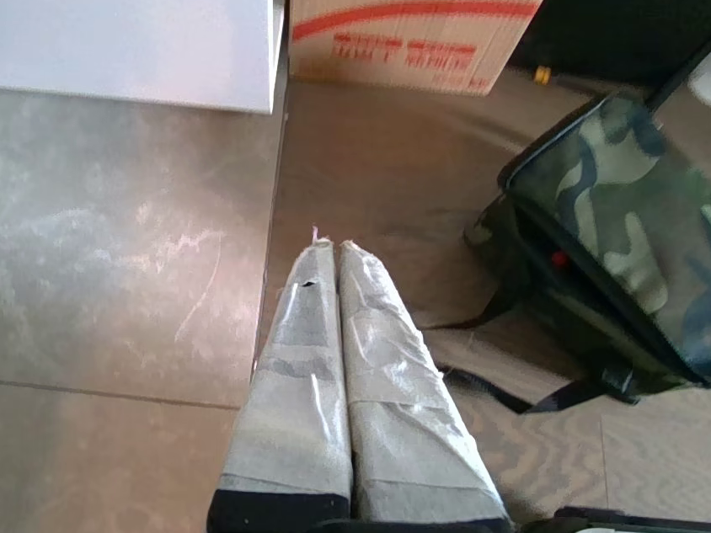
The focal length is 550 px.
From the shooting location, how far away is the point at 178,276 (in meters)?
0.689

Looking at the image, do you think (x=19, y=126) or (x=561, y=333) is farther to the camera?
(x=19, y=126)

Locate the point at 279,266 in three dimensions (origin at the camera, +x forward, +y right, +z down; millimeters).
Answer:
(716, -101, 1)

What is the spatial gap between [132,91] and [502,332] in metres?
0.557

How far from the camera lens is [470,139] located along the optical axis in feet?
2.724

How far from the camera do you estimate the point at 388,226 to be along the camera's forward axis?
0.761m

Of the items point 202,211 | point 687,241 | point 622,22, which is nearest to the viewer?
point 687,241

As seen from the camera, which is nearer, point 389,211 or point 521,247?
point 521,247

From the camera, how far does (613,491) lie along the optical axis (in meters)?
0.672

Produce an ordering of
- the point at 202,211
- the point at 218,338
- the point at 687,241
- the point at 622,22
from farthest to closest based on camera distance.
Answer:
the point at 622,22, the point at 202,211, the point at 218,338, the point at 687,241

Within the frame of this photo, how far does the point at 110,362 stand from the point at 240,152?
1.128ft

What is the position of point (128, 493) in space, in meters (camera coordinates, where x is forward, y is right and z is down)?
(0.585, -0.261, 0.263)

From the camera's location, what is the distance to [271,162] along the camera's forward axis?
0.771 m

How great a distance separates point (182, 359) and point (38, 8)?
1.366 ft

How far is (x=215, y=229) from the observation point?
0.722 m

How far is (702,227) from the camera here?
2.001 ft

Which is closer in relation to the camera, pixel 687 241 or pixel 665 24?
pixel 687 241

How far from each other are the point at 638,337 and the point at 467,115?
1.368 feet

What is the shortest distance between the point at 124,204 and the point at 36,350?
226mm

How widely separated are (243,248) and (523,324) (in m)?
0.381

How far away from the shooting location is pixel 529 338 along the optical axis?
28.60 inches

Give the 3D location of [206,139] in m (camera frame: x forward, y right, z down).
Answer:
(0.772, -0.216, -0.185)

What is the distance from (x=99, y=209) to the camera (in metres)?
0.708
